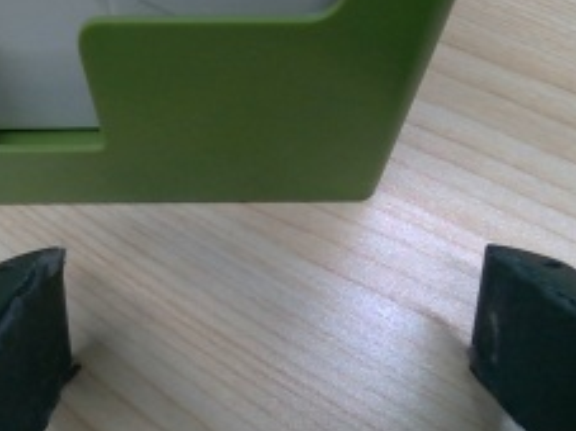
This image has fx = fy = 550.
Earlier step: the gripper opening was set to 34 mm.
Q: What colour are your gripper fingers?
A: They are dark, close to black.
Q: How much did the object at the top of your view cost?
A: I can't tell from the photo.
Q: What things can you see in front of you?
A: I can see part of a holder-like object with something inside it, a wood-grain surface, and my two gripper fingers.
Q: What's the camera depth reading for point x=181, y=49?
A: 4.1 inches.
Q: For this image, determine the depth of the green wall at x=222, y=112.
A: 4.7 inches.
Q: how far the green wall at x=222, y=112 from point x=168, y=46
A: 0.8 inches.
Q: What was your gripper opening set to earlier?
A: 34 mm.
